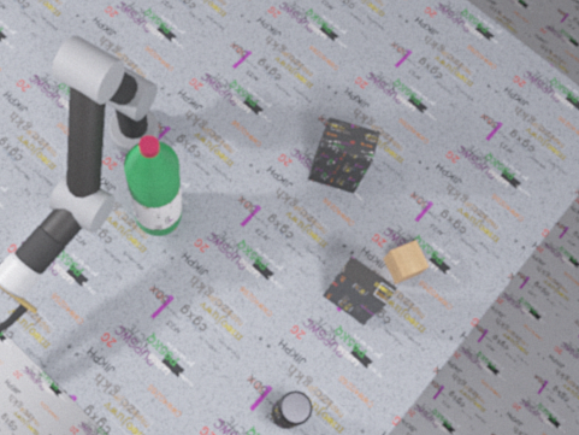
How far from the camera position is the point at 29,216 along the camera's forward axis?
1327mm

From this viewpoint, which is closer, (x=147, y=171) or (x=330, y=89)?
(x=147, y=171)

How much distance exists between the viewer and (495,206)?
145.3 centimetres

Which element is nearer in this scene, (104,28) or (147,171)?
(147,171)

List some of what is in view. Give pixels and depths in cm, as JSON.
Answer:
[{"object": "box", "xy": [359, 291], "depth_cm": 120.4}, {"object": "can", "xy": [291, 410], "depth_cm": 114.3}, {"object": "cube", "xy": [406, 262], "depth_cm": 133.4}]

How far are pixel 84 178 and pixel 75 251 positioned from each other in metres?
0.248

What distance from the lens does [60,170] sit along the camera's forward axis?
1.364 metres

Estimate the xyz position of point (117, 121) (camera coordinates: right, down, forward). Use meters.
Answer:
(-0.328, -0.184, 1.374)

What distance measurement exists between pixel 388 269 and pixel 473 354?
29.36 inches

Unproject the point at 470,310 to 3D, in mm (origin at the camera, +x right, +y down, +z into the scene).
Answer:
(337, 173, 1376)

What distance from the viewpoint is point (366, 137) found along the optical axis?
1.288 m

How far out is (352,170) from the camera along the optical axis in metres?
1.330

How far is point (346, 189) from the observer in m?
1.415

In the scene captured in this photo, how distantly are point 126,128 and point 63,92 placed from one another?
19.3 cm

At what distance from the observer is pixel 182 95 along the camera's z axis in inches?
56.97

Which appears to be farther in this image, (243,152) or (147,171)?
(243,152)

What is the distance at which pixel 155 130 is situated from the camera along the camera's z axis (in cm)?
137.8

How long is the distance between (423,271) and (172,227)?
0.473 meters
